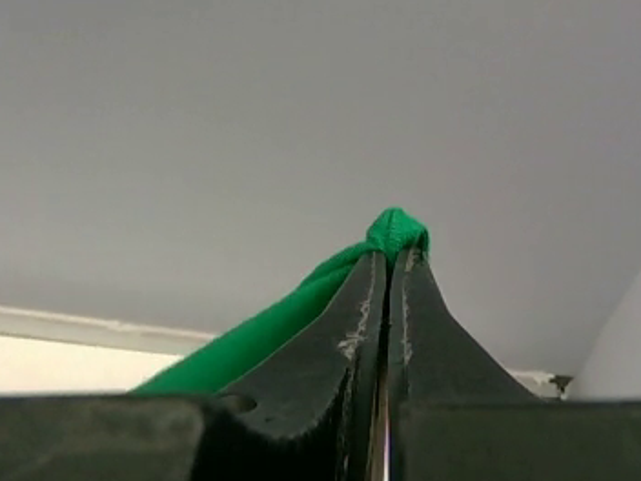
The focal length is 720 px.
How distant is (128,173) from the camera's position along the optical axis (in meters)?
0.72

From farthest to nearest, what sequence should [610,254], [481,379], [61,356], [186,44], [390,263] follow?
[61,356] > [610,254] > [186,44] > [390,263] > [481,379]

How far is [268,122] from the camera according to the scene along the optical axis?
66.7 cm

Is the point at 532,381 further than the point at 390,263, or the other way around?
the point at 532,381

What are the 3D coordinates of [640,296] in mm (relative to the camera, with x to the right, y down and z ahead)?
(354, 63, 770)

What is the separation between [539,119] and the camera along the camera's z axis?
63.4 cm

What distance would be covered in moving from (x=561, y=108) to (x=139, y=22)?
37.3 centimetres

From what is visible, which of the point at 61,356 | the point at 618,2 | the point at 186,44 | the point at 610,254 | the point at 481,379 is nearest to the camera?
the point at 481,379

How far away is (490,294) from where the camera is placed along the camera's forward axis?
0.80m

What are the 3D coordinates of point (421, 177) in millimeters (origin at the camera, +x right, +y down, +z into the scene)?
(98, -61, 693)

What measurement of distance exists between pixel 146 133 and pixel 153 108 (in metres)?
0.03

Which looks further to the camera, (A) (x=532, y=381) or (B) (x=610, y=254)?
(A) (x=532, y=381)

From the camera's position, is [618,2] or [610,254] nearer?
[618,2]

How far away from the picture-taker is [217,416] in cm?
3.7

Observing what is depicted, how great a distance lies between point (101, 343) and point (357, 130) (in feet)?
1.29

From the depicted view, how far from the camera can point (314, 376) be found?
85 millimetres

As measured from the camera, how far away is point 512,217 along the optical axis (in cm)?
71.9

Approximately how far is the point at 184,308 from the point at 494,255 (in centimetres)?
35.1

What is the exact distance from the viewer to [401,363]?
0.290ft

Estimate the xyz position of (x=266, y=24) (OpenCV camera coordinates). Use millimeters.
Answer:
(-45, -180, 597)

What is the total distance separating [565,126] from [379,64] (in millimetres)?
182

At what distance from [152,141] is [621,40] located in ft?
1.42

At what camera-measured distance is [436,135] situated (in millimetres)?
659
